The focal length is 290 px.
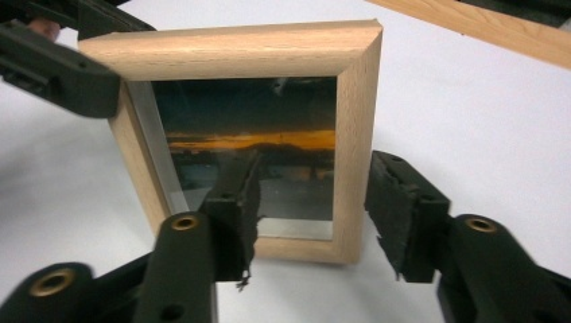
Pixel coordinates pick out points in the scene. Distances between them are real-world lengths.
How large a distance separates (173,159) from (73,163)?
0.528ft

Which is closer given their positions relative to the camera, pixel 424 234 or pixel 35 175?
pixel 424 234

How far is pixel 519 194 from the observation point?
183 millimetres

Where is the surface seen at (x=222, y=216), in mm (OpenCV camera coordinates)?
(-15, 13, 71)

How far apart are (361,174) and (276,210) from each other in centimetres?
4.9

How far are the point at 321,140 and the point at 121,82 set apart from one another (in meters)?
0.075

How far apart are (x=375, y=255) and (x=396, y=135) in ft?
0.313

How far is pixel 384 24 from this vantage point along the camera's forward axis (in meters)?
0.312

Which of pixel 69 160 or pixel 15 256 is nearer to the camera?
pixel 15 256

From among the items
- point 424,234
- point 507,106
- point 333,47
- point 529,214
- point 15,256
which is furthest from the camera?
point 507,106

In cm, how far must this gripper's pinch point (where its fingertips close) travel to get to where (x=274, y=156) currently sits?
2.0

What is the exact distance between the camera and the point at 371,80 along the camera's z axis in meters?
0.096

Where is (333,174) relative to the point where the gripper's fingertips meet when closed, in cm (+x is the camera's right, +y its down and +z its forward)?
(1.1, -0.1, 1.0)

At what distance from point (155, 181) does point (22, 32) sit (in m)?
0.075

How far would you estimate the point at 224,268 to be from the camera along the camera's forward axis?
0.244 ft

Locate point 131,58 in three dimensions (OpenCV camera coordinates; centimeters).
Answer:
(-5.1, -3.4, 9.7)

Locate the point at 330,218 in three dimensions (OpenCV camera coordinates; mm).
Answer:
(22, 28, 141)

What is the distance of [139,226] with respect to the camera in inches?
7.82

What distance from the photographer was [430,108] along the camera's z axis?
0.765 feet

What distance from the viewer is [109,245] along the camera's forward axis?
0.632 feet

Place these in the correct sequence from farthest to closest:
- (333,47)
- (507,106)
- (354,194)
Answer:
1. (507,106)
2. (354,194)
3. (333,47)

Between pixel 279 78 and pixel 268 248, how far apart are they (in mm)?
92

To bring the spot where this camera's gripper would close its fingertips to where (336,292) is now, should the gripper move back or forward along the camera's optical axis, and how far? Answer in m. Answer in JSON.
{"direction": "forward", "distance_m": 0.048}

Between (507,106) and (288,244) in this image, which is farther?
(507,106)

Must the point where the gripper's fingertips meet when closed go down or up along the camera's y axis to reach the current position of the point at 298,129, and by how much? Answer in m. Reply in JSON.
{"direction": "up", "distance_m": 0.020}

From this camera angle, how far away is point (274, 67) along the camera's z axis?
113 millimetres

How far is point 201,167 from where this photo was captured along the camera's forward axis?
136 mm
